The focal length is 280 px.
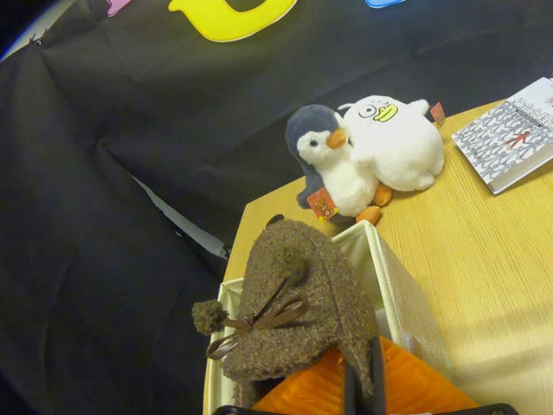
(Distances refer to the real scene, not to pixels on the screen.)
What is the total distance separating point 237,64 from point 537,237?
2.484 ft

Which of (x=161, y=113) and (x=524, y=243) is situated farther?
(x=161, y=113)

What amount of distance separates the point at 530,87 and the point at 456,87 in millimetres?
263

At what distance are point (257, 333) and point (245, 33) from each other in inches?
28.96

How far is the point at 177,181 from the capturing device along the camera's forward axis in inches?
36.17

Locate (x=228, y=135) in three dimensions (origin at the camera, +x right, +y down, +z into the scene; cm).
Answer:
(-14.8, -23.2, 78.7)

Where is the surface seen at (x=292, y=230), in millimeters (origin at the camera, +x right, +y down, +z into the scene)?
(10, 17, 184)

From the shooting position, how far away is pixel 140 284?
783mm

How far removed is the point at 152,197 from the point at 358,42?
0.843 m

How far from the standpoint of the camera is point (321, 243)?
0.167 metres

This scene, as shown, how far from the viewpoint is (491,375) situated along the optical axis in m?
0.191

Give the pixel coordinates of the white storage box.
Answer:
[399,289]

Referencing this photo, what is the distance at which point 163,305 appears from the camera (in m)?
0.807

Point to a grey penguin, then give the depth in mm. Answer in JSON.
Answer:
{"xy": [330, 159], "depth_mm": 422}

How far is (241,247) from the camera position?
2.330ft

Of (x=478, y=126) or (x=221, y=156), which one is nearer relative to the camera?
(x=478, y=126)

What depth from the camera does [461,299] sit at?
0.278m

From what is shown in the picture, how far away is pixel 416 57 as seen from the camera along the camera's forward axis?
0.545m

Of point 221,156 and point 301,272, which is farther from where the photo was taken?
point 221,156

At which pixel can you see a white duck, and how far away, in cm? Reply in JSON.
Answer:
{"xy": [399, 142], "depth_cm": 39.4}

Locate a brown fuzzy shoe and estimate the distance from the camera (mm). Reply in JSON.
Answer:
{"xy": [299, 302], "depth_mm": 137}
